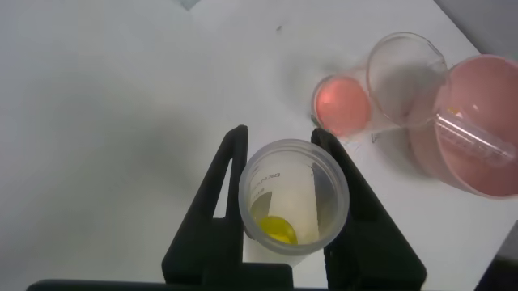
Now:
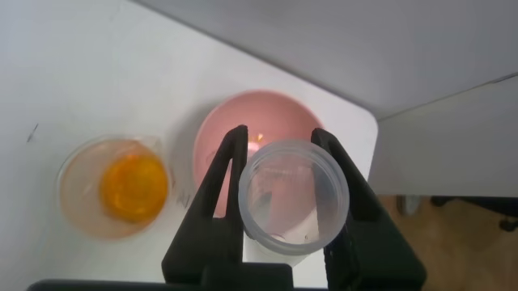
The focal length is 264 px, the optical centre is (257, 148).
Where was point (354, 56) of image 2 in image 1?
out of view
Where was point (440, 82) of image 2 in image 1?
out of view
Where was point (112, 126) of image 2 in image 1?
[340, 47]
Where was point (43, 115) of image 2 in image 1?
[294, 14]
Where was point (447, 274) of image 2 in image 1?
out of view
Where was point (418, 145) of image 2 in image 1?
out of view
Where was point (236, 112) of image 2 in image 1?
[463, 75]
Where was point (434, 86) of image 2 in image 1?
out of view
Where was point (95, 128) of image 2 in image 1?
[327, 42]
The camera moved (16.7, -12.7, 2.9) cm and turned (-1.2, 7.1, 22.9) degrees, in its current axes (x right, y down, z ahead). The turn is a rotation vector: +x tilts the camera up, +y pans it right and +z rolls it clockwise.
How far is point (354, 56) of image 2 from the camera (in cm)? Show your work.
Match in image 1: out of view, so can't triangulate
Depth: about 30.1 cm
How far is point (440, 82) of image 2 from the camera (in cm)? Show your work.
Match in image 1: out of view, so can't triangulate
Depth: about 30.0 cm
